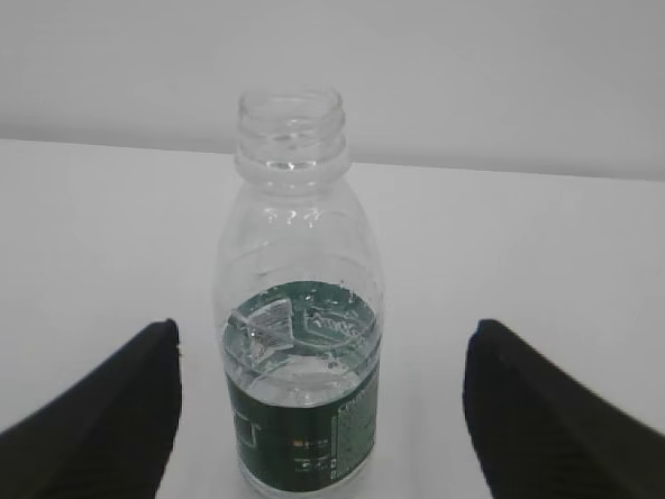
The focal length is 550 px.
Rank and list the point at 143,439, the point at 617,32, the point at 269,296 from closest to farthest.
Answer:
1. the point at 143,439
2. the point at 269,296
3. the point at 617,32

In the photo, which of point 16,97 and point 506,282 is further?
point 16,97

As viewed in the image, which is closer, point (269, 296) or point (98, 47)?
point (269, 296)

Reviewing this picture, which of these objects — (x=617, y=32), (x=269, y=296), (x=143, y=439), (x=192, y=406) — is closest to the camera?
(x=143, y=439)

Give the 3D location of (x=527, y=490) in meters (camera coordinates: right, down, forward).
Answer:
(0.032, 0.040, 0.094)

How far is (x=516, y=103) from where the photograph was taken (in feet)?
1.417

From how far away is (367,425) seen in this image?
21.4cm

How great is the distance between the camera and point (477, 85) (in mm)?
425

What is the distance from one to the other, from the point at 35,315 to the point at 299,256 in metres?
0.224

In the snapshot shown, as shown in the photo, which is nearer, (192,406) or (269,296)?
(269,296)

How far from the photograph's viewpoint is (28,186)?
0.419 metres

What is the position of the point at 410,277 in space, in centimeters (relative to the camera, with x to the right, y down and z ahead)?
(4.9, 1.7, 35.1)

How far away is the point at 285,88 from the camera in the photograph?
0.441 m

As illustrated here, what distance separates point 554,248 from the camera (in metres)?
0.373

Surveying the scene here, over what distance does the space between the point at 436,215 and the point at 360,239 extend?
69 mm

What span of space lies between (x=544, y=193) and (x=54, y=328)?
347 millimetres

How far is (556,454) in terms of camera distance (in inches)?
3.35

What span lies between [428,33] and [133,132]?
26.5 cm

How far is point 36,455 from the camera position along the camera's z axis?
0.246 feet

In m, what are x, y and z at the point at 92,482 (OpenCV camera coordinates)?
(-0.035, 0.033, 0.081)

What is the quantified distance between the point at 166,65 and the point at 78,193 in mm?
123

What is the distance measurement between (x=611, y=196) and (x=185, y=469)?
0.351m

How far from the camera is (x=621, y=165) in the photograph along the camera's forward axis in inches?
18.07
